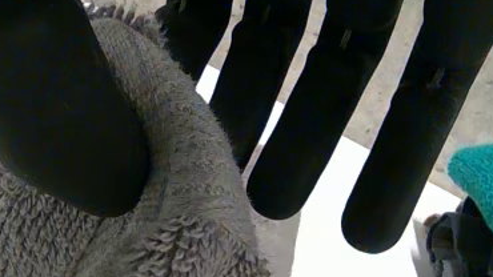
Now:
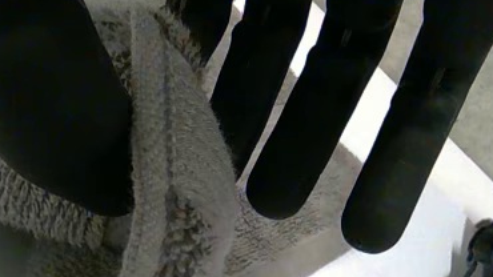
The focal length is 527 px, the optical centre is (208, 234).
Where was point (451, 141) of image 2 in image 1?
hidden
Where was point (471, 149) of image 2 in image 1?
hidden
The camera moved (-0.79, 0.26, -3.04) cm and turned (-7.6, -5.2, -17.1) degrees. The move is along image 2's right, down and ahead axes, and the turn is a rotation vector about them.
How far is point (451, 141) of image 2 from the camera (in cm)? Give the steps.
Match in image 1: hidden, so can't triangulate
Estimated depth: about 61.4 cm
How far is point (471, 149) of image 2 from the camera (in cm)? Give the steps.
Match in image 1: hidden, so can't triangulate
Estimated depth: about 61.5 cm
